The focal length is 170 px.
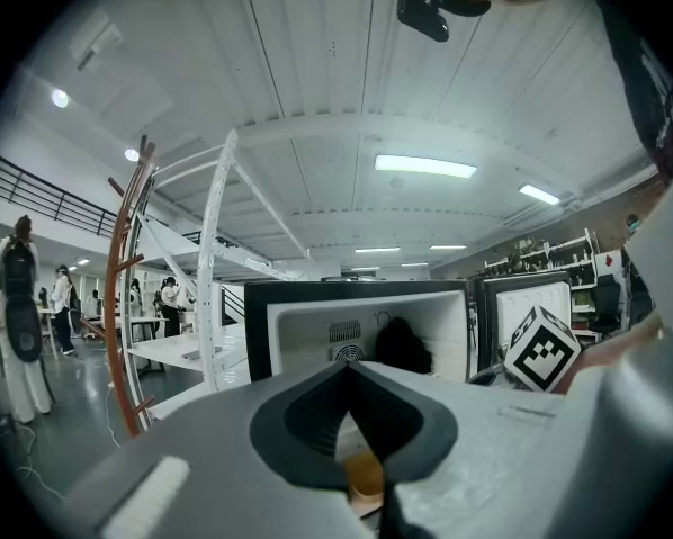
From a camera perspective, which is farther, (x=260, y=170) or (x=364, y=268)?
(x=364, y=268)

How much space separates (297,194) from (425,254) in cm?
385.7

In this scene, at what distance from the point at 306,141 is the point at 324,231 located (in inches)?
97.29

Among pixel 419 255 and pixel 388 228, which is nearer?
pixel 388 228

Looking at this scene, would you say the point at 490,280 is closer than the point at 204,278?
Yes

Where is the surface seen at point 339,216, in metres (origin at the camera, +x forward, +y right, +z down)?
(3.340, 0.053, -1.068)

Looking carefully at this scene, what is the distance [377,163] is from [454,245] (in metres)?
3.895

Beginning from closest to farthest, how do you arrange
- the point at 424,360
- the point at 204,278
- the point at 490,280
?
the point at 490,280 < the point at 424,360 < the point at 204,278

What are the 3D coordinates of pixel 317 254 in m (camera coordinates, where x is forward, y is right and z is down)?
(4.892, -0.539, -0.426)

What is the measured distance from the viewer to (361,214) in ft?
10.764

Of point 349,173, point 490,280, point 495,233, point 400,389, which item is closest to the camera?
point 400,389

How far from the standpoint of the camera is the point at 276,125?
1.309 metres

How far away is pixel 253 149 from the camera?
1629 mm

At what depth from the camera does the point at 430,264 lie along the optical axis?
490.7 centimetres

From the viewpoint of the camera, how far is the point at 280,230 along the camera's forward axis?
1422 millimetres

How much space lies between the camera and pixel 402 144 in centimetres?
162.8

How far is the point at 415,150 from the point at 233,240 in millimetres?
2272

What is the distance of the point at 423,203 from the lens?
286.3cm

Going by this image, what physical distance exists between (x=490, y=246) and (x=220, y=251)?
574.8 cm

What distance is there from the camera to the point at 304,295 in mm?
174

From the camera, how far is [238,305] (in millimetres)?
4499

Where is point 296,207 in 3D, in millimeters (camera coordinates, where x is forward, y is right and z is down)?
(3034, -744, -1154)

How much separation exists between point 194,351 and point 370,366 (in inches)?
29.82
